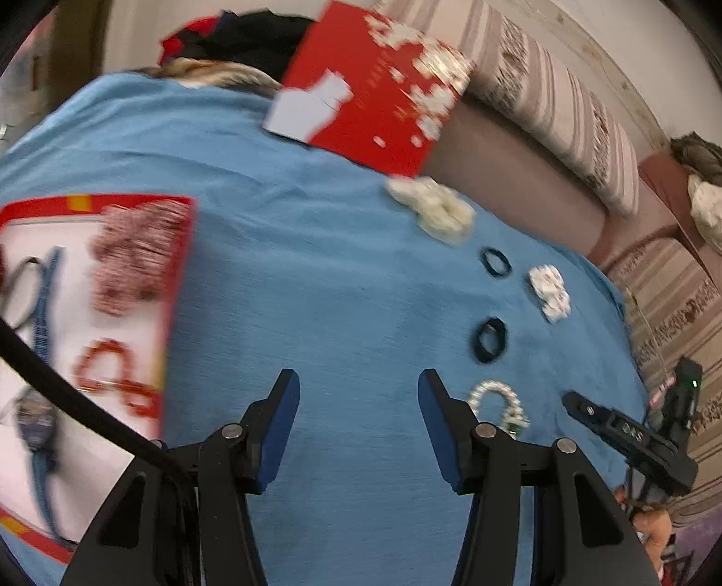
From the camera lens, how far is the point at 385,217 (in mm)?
314

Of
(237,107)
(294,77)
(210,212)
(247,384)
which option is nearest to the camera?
(247,384)

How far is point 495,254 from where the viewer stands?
373 mm

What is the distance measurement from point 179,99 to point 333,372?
0.47m

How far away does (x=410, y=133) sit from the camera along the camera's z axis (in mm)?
356

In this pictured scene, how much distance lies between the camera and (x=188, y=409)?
136 millimetres

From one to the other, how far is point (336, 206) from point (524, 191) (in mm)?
421

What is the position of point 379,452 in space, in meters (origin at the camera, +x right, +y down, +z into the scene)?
(0.013, 0.105, 0.167)

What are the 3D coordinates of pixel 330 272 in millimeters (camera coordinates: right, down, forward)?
(-26, -17, 236)

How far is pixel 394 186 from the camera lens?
13.32 inches

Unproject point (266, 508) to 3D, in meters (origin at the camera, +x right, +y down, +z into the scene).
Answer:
(-0.053, 0.121, 0.119)

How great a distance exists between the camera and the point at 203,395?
0.14m

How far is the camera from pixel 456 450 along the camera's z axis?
2.69 inches

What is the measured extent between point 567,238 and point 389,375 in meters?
0.61

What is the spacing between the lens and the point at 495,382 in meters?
0.24

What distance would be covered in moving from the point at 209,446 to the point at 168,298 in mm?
112

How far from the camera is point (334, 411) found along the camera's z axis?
0.17 metres

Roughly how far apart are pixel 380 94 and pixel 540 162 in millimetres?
355

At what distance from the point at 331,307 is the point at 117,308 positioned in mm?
155

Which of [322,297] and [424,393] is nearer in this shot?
[424,393]

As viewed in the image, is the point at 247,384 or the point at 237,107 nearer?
the point at 247,384

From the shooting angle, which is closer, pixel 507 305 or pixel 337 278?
pixel 337 278

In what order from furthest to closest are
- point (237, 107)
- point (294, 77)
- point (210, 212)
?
1. point (237, 107)
2. point (294, 77)
3. point (210, 212)
